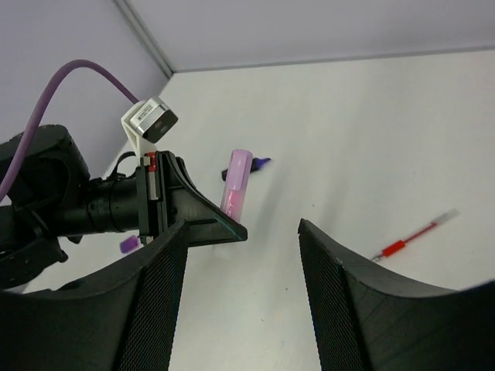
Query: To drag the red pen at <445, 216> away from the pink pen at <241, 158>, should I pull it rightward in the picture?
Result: Yes
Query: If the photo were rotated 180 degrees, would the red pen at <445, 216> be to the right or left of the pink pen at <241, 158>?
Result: Left
